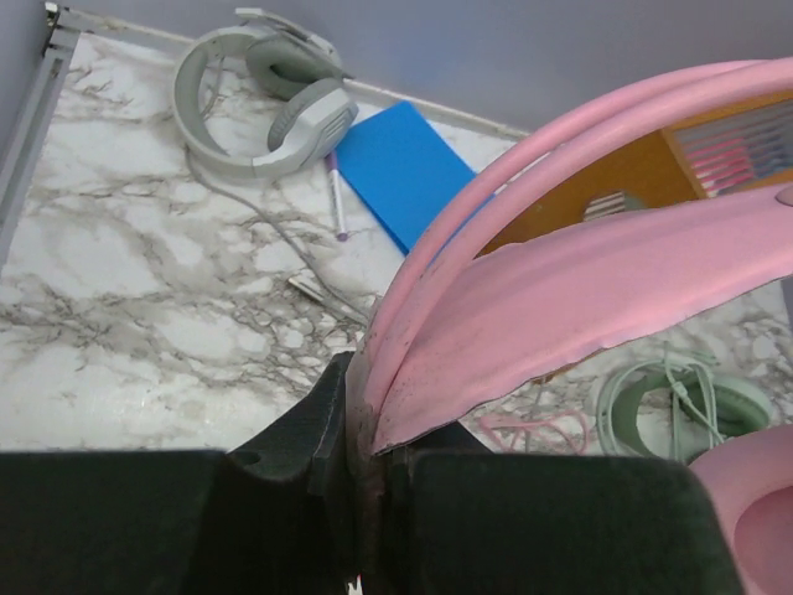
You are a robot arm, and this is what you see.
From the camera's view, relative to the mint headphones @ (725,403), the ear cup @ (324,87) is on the left.
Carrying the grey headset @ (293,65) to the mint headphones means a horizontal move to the right in the frame.
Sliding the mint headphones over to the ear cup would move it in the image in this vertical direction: up.
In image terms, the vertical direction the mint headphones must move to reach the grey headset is up.
